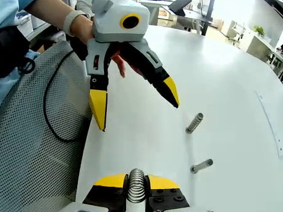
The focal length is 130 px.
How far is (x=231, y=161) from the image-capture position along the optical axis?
0.727 ft

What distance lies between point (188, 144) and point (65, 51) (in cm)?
32.2

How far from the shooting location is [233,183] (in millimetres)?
191

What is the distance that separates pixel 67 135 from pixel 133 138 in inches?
5.27

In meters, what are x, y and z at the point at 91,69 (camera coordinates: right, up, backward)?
(-0.061, 0.046, -0.149)

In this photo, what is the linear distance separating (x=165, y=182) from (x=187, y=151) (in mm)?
166

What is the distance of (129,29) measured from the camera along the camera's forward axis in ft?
0.517

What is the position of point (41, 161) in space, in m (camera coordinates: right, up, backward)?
(-0.171, -0.095, -0.162)

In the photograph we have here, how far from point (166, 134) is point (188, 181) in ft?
0.333

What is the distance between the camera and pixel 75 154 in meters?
0.231

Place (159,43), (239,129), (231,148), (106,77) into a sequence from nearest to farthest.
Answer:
(106,77) → (231,148) → (239,129) → (159,43)

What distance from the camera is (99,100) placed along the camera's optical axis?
145mm

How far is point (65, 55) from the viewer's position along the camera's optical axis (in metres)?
0.229

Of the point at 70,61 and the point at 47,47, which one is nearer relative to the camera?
the point at 70,61

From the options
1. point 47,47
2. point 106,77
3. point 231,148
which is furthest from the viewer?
point 47,47

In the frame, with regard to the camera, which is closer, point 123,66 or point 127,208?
point 127,208

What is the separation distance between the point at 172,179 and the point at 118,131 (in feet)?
0.453

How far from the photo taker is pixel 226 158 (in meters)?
0.227

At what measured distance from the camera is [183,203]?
61mm

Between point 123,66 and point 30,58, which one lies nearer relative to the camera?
point 30,58

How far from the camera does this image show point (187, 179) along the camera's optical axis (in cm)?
20.1

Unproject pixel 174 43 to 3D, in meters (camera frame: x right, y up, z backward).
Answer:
(0.144, 0.273, -0.513)

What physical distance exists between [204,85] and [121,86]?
0.785 feet
